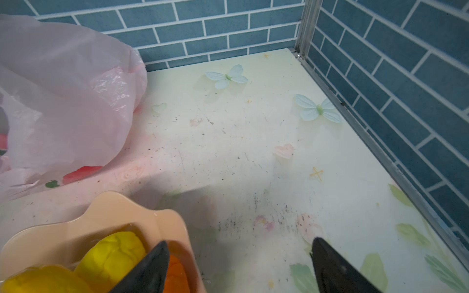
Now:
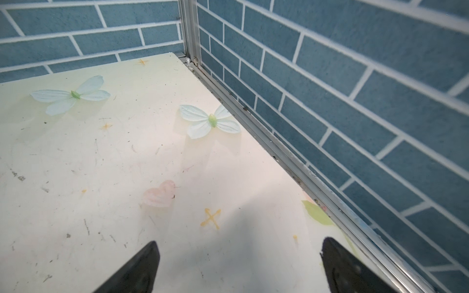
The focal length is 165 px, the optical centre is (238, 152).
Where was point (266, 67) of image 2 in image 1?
[379, 72]
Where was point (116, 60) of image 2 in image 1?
[246, 52]
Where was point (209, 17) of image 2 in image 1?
[331, 22]
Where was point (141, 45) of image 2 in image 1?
[265, 41]
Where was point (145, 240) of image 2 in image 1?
[277, 172]
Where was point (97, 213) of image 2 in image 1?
[250, 150]
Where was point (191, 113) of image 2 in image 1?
[303, 101]
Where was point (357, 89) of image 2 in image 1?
out of view
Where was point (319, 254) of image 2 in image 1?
[395, 219]
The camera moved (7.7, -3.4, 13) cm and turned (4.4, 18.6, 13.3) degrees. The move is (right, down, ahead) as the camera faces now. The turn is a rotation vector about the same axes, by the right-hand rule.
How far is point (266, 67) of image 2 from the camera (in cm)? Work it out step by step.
Match in image 1: (379, 72)
Lens distortion: small, but non-square pixels can throw off triangulation
Depth ≈ 28.7 cm
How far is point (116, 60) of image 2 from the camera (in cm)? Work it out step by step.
Match in image 1: (246, 52)
Lens distortion: small, but non-square pixels can throw off triangulation
Depth ≈ 38.6 cm
